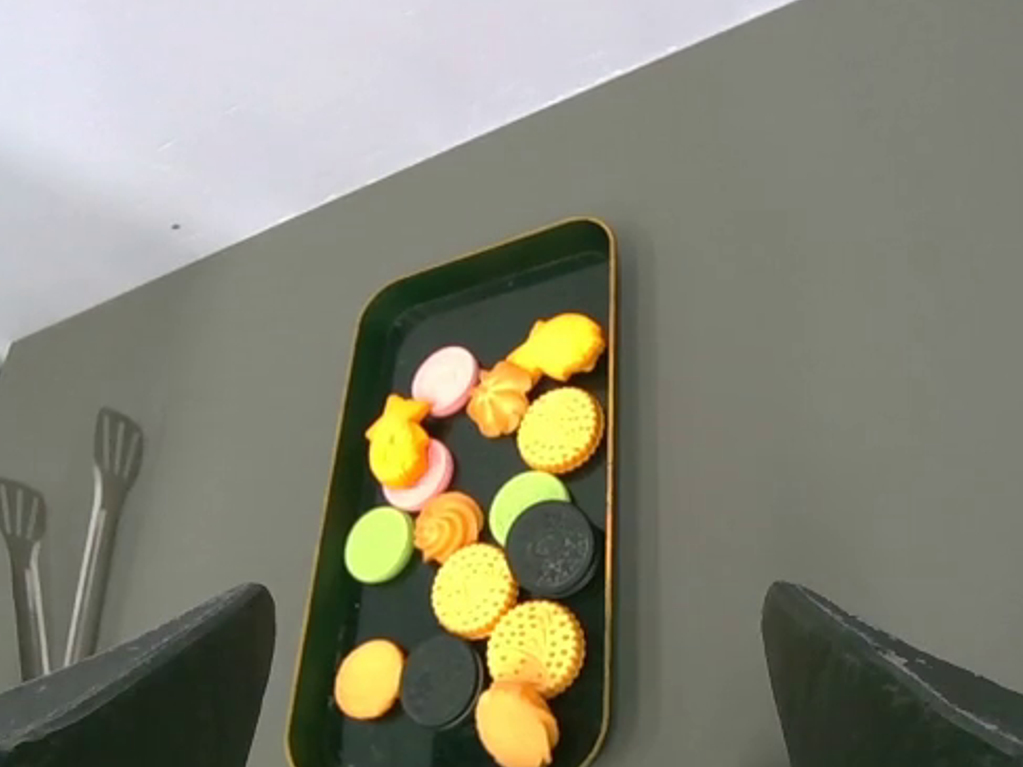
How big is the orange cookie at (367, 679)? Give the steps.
Physical span ~ 3.9 cm
Endpoints: (362, 717), (374, 640)
Apparent span = sqrt((374 - 362)**2 + (717 - 640)**2) = 78 px
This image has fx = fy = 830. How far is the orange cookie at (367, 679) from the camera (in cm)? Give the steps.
Depth = focal length * physical span / apparent span = 830 * 3.9 / 78 = 41.5 cm
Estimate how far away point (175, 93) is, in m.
0.569
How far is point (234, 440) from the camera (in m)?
0.586
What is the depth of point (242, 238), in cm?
69.6
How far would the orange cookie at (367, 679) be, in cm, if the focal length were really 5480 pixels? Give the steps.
Depth = focal length * physical span / apparent span = 5480 * 3.9 / 78 = 274.0 cm
